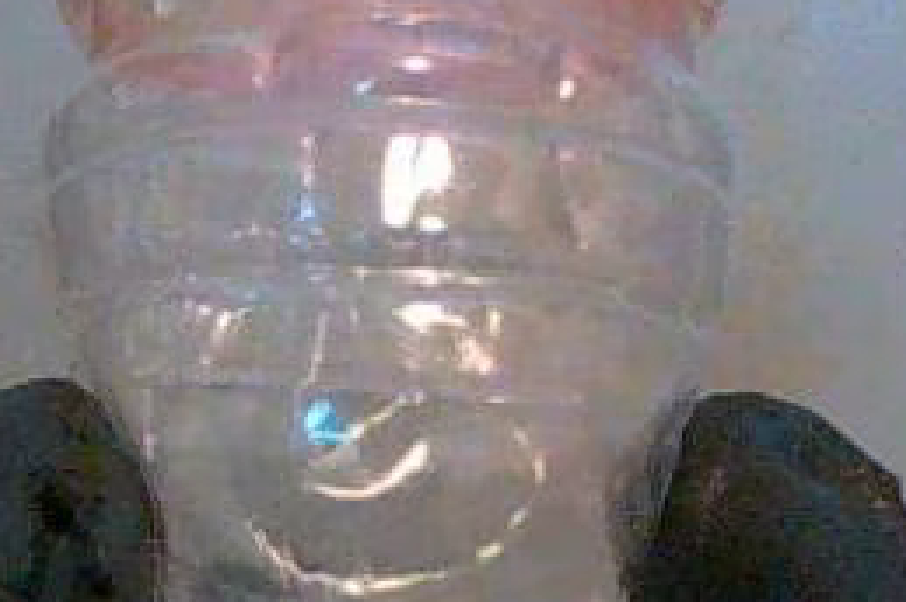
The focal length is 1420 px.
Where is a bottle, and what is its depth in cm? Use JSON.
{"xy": [393, 166], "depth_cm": 8.9}
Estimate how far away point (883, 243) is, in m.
0.43
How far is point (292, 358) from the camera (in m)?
0.09
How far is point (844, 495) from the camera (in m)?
0.08
